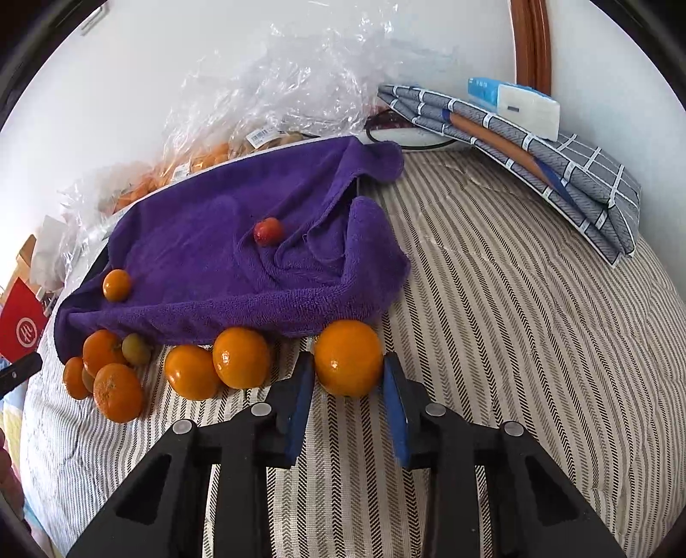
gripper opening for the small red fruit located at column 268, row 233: 2.3 cm
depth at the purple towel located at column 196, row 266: 20.0 cm
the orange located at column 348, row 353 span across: 3.0 cm
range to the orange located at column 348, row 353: 10.7 cm
